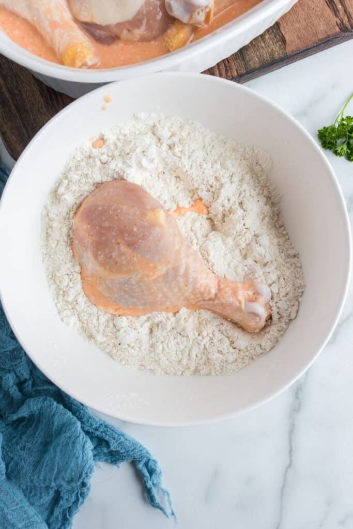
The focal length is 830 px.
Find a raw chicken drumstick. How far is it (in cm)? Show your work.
Location: (152, 262)
Endpoints: (74, 218), (263, 324)
Apparent span = √((263 - 74)² + (324 - 218)²) = 217 px
Actual span ≈ 12.9 cm
Distance from the camera = focal length × actual span / apparent span = 830 × 12.9 / 217 = 49.3 cm
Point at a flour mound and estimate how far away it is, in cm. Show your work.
Location: (214, 235)
Endpoints: (131, 120), (230, 372)
Apparent span = √((230 - 131)² + (372 - 120)²) = 271 px
Actual span ≈ 16.7 cm
Distance from the camera = focal length × actual span / apparent span = 830 × 16.7 / 271 = 51.1 cm
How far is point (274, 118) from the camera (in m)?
0.505
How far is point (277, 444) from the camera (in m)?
0.575
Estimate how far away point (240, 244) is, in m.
0.510
